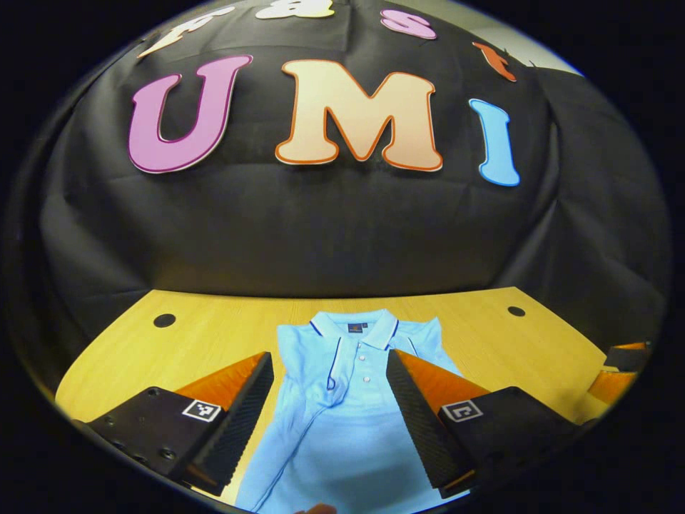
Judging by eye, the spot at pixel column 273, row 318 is 41.0 centimeters from the camera.
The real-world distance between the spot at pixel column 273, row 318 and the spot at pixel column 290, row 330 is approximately 7.4 centimeters.
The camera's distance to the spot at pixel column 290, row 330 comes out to 35.3 centimeters.
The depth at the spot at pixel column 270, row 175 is 37.3 centimeters.
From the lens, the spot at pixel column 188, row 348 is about 28.7 centimeters away.
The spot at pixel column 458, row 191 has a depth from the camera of 43.2 centimeters.
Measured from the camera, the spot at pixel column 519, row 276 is 56.8 centimeters away.
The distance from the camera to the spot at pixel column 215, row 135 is 31.4 centimeters.
